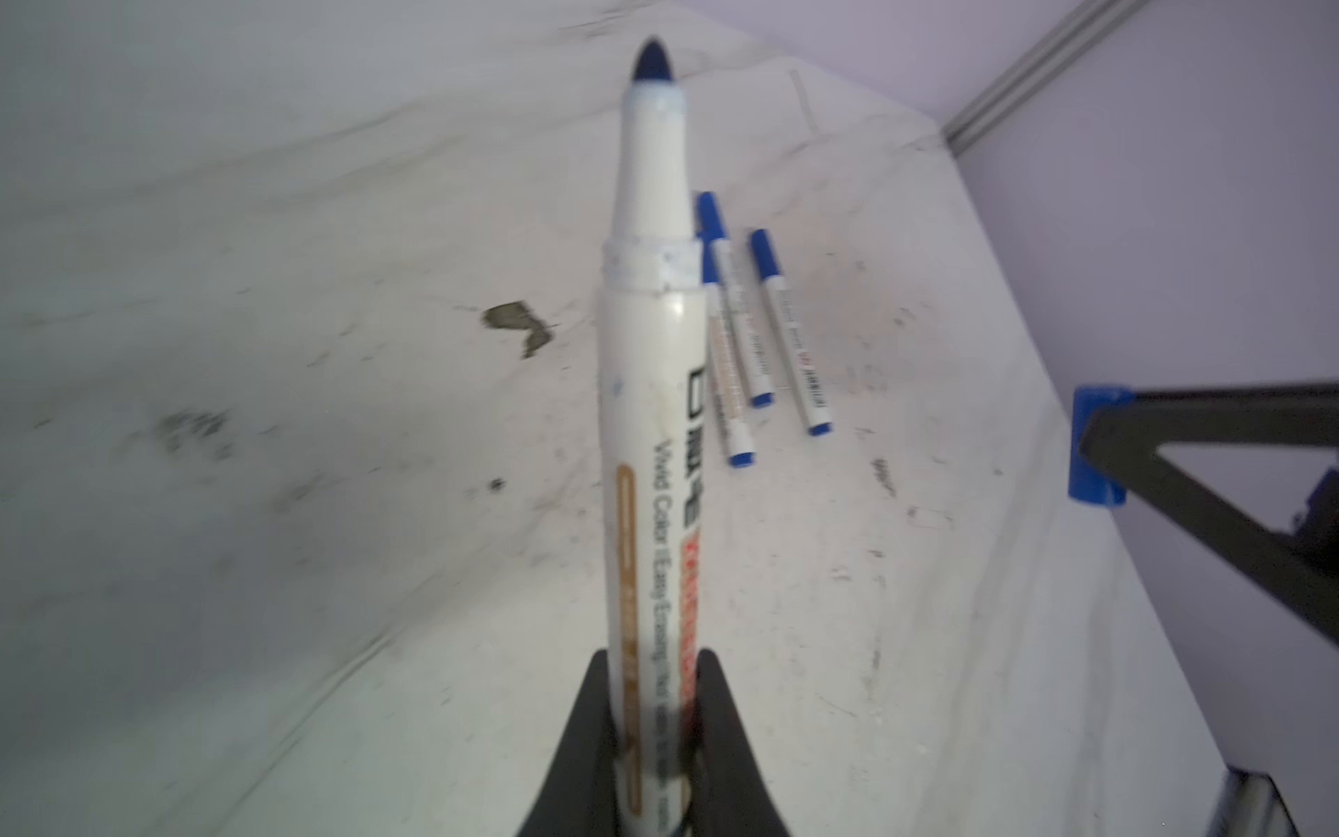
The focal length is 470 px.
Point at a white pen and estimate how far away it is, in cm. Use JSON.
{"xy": [653, 298], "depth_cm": 5.3}
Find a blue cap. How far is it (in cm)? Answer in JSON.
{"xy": [1095, 489], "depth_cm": 14.8}
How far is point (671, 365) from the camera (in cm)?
5.5
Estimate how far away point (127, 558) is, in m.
0.140
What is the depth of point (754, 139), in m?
0.378
